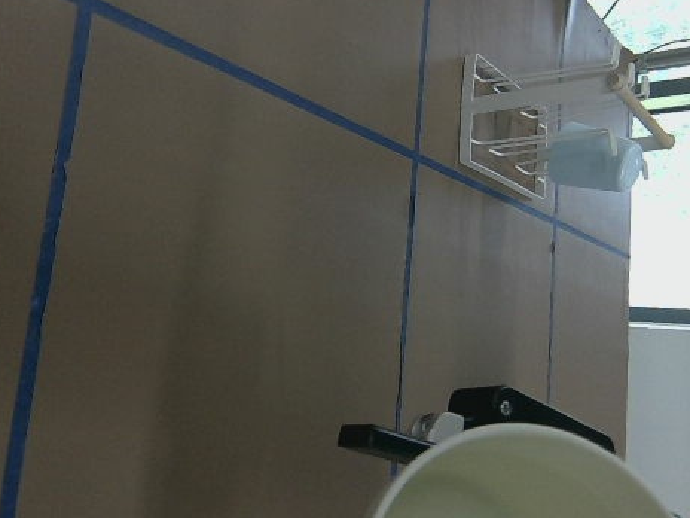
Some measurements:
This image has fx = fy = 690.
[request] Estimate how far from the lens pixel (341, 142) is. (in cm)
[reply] 61.6cm
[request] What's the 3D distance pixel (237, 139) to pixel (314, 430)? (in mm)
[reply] 252mm
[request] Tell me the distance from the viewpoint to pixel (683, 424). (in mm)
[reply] 2299mm
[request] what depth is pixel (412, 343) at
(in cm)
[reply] 71.6cm
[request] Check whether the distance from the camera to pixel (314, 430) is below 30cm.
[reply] no
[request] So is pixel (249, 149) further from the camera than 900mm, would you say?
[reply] no
